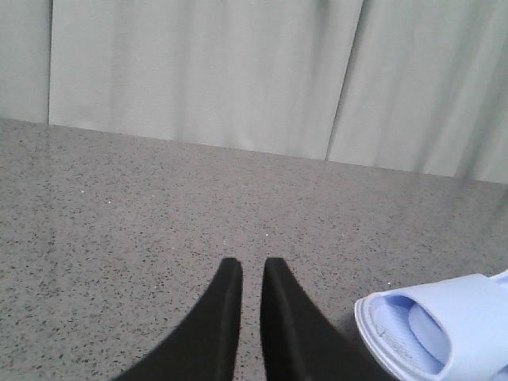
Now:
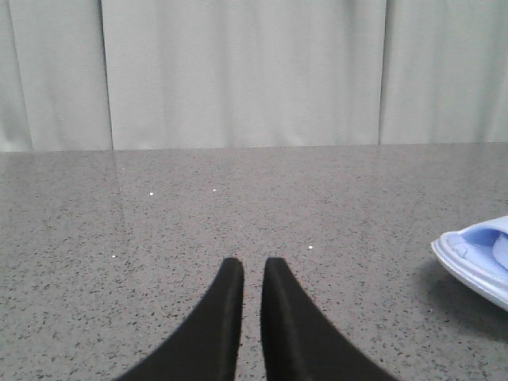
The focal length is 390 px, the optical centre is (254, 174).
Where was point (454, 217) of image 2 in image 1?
[380, 261]
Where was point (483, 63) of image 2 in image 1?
[435, 99]
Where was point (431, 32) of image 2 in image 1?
[394, 61]
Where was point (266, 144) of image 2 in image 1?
[216, 143]
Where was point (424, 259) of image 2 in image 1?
[345, 310]
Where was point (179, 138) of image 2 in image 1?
[124, 123]
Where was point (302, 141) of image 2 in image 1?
[252, 145]
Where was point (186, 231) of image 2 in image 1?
[114, 248]
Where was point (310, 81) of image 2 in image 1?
[270, 88]
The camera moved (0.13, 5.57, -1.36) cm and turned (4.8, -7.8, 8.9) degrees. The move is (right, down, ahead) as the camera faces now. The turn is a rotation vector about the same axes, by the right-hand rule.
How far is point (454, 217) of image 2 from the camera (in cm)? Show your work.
Same point in image 1: (380, 261)
Lens distortion: small
With the camera's turn undone = (380, 261) rotated by (-4.8, 7.8, -8.9) degrees = (461, 275)
Parallax in y = 275 − 217 = 58 px
Pixels from centre = 275 − 174 = 101 px
Depth = (focal length × move down − pixels from centre × move ahead) ÷ parallax = (390 × 5.57 − 101 × (-1.36)) ÷ 58 = (2172.3 − (-137.36)) ÷ 58 = 2309.66 ÷ 58 = 39.8 cm
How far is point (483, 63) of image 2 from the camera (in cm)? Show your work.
Same point in image 1: (435, 99)
Lens distortion: small
With the camera's turn undone = (435, 99) rotated by (-4.8, 7.8, -8.9) degrees = (488, 95)
Parallax in y = 95 − 63 = 32 px
Pixels from centre = 95 − 174 = -79 px
Depth = (focal length × move down − pixels from centre × move ahead) ÷ parallax = (390 × 5.57 − (-79) × (-1.36)) ÷ 32 = (2172.3 − 107.44) ÷ 32 = 2064.86 ÷ 32 = 64.5 cm
